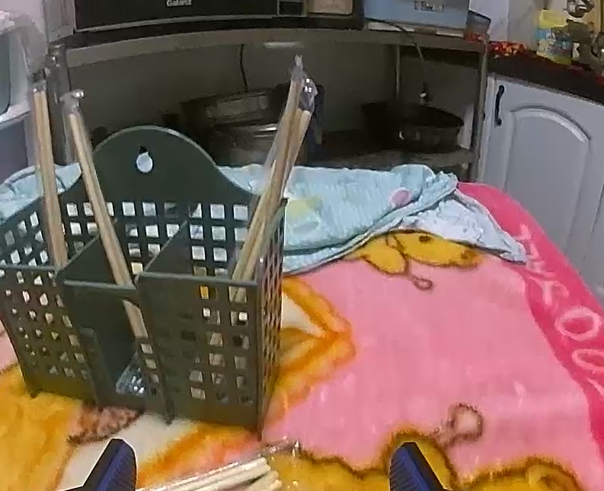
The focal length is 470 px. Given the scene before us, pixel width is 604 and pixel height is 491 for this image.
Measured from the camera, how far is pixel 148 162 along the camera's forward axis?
27.2cm

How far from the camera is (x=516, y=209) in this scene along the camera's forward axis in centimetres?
59.3

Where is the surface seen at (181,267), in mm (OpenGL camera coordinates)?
(-71, -12, -272)

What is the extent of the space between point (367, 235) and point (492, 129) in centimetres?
109.0

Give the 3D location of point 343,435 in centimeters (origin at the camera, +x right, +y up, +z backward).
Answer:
(2.6, -11.2, -26.2)

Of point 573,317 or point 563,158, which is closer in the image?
point 573,317

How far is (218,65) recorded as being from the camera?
47.69 inches

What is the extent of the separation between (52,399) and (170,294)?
0.471 feet

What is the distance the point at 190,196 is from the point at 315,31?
30.62 inches

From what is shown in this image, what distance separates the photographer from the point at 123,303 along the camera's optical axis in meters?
0.24

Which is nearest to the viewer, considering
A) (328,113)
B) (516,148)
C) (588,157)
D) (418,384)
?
(418,384)

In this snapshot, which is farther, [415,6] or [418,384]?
[415,6]

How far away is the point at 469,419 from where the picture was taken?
27.2cm

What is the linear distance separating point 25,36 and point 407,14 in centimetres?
91.7

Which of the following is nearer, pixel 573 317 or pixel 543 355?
pixel 543 355

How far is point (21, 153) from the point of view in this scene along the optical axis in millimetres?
738

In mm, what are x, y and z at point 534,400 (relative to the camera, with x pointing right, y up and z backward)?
(164, -100, -284)

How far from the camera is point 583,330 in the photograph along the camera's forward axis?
13.83 inches

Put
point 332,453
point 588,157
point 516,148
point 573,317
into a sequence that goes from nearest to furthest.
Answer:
point 332,453, point 573,317, point 588,157, point 516,148

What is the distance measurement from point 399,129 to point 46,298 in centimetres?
120.2

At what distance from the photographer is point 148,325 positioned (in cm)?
23.3

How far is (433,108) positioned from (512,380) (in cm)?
132.3

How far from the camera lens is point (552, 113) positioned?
117.7 cm
